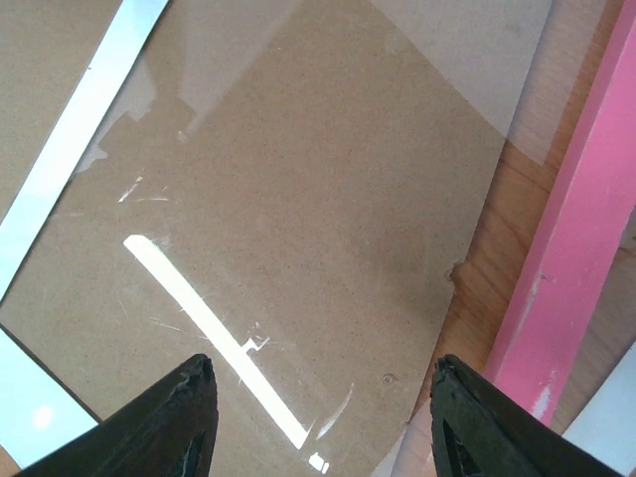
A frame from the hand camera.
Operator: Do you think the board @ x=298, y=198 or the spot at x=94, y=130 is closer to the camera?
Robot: board @ x=298, y=198
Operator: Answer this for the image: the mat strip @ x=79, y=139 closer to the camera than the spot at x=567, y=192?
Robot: no
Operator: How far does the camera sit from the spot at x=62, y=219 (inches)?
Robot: 8.0
